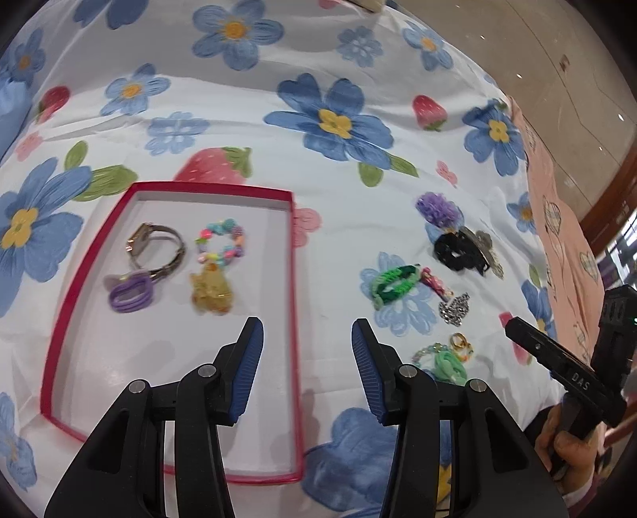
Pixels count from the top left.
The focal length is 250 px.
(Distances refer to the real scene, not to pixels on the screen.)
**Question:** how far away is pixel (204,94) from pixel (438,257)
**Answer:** Around 49.2 centimetres.

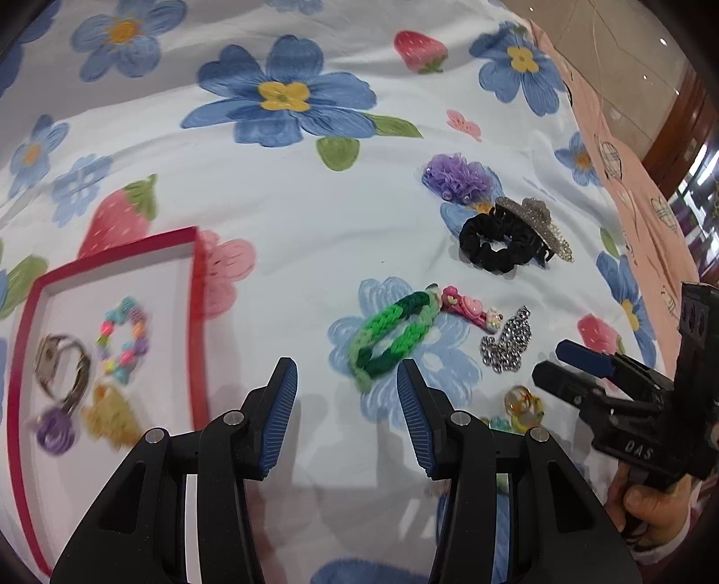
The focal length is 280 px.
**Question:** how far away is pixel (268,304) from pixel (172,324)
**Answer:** Around 7.2 centimetres.

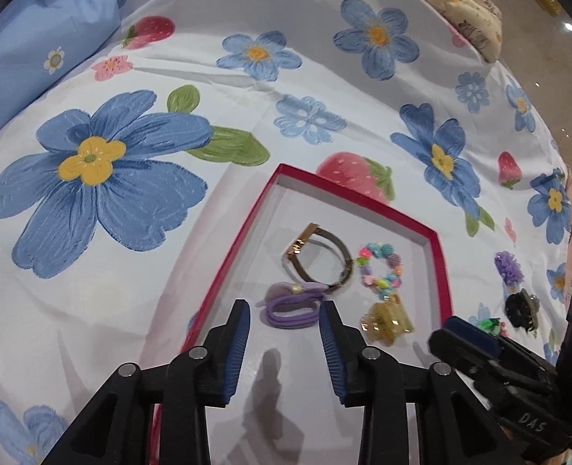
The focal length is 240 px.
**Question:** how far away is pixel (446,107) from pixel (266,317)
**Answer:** Around 55.4 centimetres.

